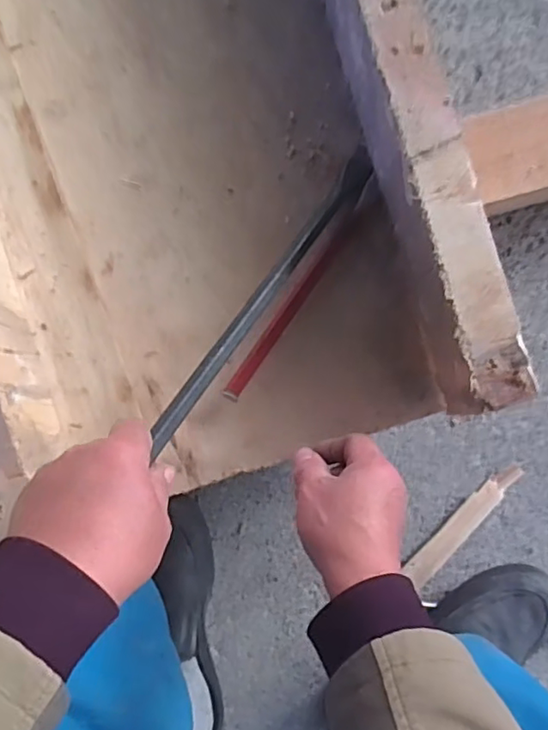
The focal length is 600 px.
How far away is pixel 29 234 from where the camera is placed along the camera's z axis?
0.54 metres

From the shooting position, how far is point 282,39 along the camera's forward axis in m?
0.54

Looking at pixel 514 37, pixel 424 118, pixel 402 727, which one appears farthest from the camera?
pixel 514 37

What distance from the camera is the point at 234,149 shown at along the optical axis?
1.776 feet

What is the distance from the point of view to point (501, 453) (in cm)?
62.0

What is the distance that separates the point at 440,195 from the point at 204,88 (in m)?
0.24

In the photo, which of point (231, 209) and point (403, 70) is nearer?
point (403, 70)

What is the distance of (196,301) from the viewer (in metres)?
0.53

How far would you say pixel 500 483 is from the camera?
61.8 centimetres

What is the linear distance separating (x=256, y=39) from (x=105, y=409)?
34.6cm

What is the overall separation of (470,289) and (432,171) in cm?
8.5

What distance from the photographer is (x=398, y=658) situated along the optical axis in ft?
1.05

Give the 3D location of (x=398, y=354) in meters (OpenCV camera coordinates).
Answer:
(0.108, -0.008, 0.523)

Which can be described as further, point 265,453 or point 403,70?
point 265,453

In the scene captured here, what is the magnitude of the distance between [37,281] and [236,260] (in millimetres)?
177

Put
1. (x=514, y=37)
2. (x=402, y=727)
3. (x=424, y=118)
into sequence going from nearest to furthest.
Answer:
1. (x=402, y=727)
2. (x=424, y=118)
3. (x=514, y=37)

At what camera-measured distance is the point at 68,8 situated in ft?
1.82

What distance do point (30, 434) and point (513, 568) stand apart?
0.47 meters

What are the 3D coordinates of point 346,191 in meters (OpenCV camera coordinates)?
(0.061, -0.146, 0.528)

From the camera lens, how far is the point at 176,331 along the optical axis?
522 millimetres

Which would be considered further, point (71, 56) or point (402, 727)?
point (71, 56)

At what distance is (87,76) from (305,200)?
221 mm

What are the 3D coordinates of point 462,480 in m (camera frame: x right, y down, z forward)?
(0.197, 0.122, 0.620)
